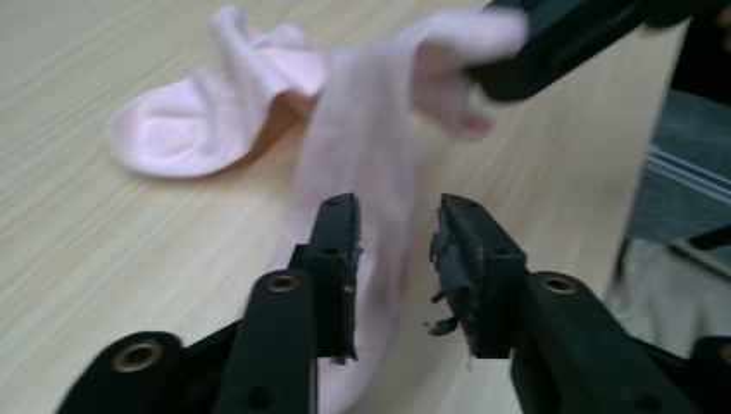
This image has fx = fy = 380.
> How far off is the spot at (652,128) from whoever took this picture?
23.5 centimetres
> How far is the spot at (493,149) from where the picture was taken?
21.9 centimetres
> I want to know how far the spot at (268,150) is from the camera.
21.2 centimetres
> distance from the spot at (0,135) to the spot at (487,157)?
27.8 centimetres
